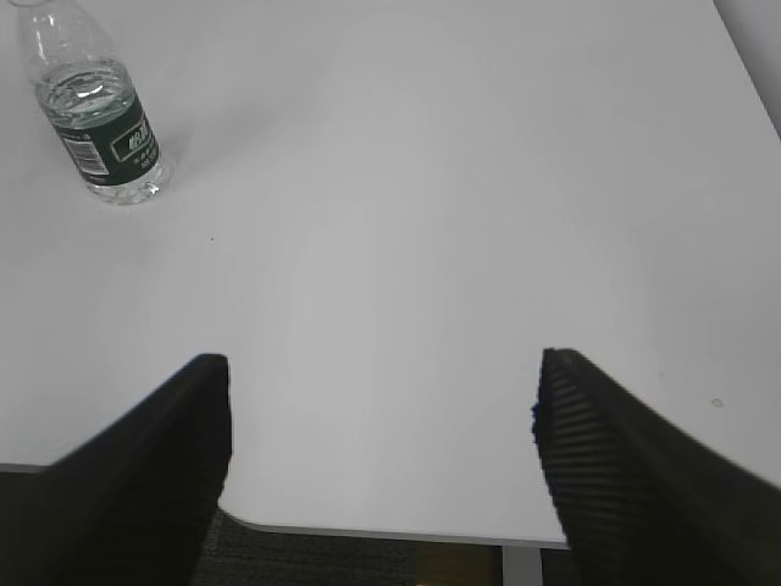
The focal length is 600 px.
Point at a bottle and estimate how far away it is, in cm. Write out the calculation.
Pixel: (86, 92)
Endpoints: (46, 115), (128, 74)
Size in the image = sqrt((128 - 46)^2 + (115 - 74)^2) = 92 px
Actual size: about 5.7 cm
Distance from the camera = focal length * actual size / size in the image = 600 * 5.7 / 92 = 37.2 cm
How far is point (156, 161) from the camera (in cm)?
44.6
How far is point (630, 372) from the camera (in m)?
0.378
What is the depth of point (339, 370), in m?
0.374
